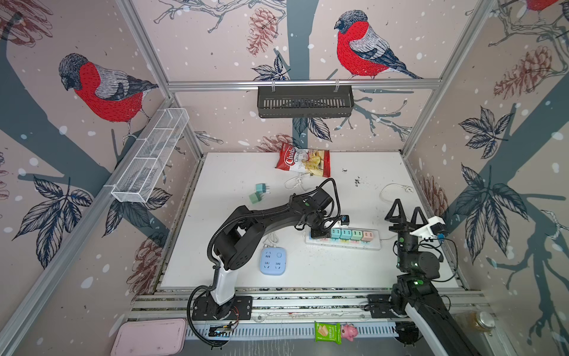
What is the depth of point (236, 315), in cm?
73.0
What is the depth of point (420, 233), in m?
0.640
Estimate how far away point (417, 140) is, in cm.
116.3
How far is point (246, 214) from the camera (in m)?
0.521
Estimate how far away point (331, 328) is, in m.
0.694
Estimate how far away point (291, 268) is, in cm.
83.9
